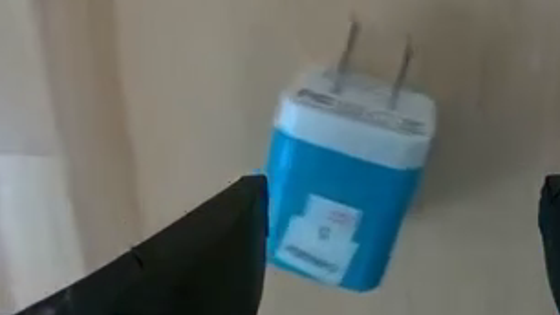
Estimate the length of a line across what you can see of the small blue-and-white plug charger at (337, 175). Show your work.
Physical size: about 4.6 cm
Endpoints: (305, 275), (370, 78)
Size in the image = sqrt((370 - 305)^2 + (275 - 78)^2) = 207 px
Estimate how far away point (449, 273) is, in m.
0.159
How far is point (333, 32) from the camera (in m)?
0.143
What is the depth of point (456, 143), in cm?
14.7
